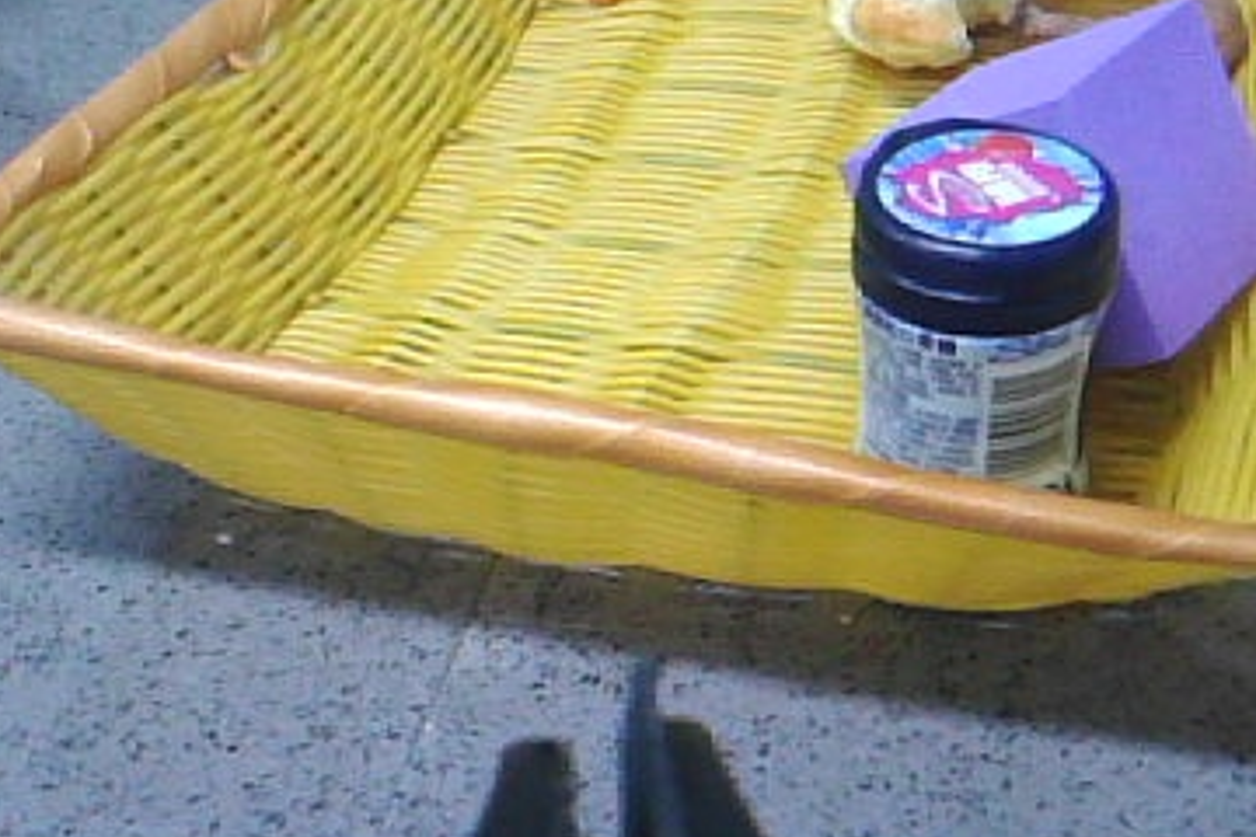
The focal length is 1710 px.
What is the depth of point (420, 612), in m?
0.358
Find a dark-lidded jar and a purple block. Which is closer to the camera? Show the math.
Dark-lidded jar: at (982, 217), depth ~ 30.7 cm
Purple block: at (1135, 88), depth ~ 35.6 cm
Compare the depths: 30.7 < 35.6
Answer: dark-lidded jar
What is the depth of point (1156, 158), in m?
0.355
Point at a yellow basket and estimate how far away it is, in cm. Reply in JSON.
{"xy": [430, 245], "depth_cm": 46.2}
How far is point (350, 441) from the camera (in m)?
0.324
